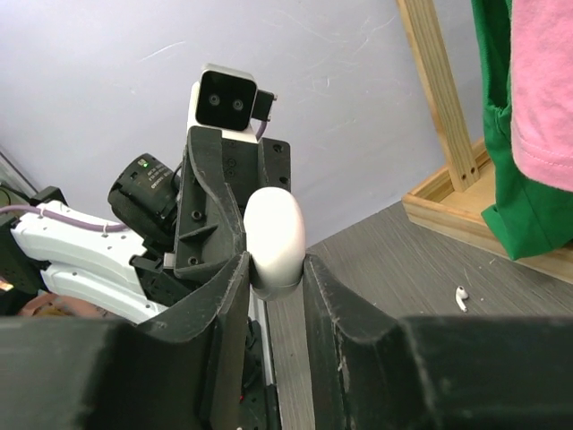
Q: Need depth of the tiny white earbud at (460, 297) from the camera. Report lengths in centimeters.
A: Approx. 44.1 cm.
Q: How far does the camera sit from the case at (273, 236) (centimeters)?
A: Approx. 13.5 cm.
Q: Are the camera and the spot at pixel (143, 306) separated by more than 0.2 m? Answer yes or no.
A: Yes.
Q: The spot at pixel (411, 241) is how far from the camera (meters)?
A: Approx. 0.575 m.
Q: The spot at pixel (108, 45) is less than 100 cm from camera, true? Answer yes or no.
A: Yes.
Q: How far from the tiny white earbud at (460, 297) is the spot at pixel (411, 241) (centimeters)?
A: Approx. 14.8 cm.
